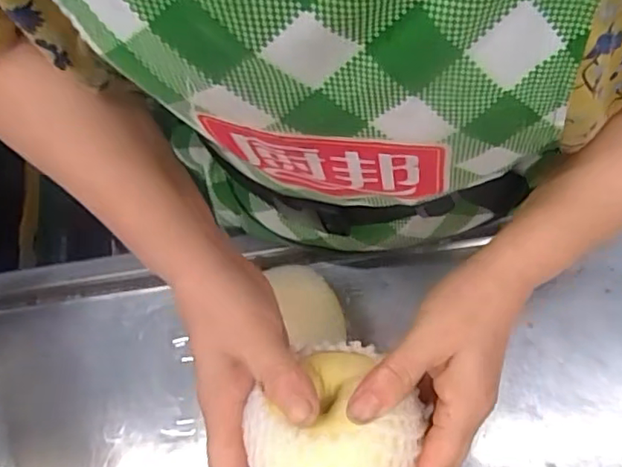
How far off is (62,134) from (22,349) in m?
0.270

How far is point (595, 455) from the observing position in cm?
40.3

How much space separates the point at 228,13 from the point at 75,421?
1.370 feet

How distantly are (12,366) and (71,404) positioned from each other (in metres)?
0.056

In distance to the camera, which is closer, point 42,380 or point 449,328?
point 449,328

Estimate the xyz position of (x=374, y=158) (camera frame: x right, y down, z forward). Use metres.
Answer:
(0.035, -0.039, 0.296)

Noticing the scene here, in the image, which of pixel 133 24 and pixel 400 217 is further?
pixel 400 217

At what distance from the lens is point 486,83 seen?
232mm

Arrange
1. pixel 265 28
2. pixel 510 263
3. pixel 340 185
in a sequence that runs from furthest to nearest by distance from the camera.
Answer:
pixel 340 185 → pixel 510 263 → pixel 265 28

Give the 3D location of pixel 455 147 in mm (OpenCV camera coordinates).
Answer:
(73, -42, 273)

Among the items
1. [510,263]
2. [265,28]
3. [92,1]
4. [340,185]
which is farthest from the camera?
[340,185]

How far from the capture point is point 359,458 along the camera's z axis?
0.257m

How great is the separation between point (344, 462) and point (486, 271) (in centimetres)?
11.5

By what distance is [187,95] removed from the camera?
27.2 cm

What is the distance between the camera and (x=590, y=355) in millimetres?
436

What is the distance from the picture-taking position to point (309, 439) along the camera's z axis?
0.264m

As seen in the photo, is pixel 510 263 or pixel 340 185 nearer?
pixel 510 263

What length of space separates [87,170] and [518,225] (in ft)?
0.780

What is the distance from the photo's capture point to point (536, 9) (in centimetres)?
20.4

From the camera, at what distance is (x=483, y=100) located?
0.240 meters

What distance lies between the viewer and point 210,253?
0.323m

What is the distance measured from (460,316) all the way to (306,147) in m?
0.115

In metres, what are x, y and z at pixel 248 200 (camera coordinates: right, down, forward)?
(-0.044, -0.025, 0.476)
